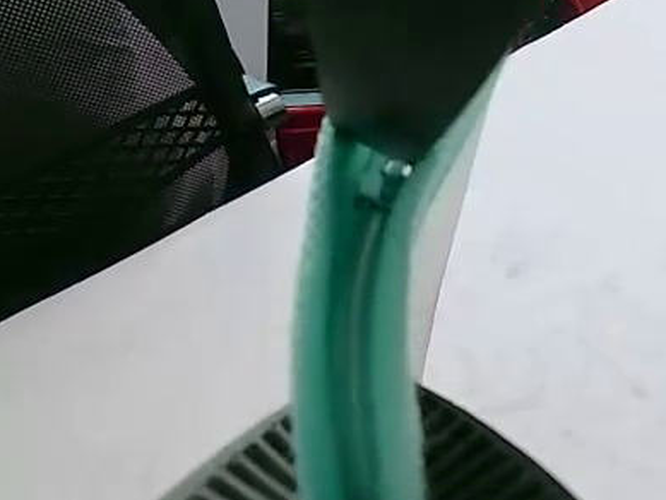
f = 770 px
the point at column 153, row 411 observed depth - 39.0 cm
sensor-to-point at column 413, row 9 distance - 6.8 cm
the point at column 547, row 86 to the point at column 153, row 411 dist - 34.5 cm
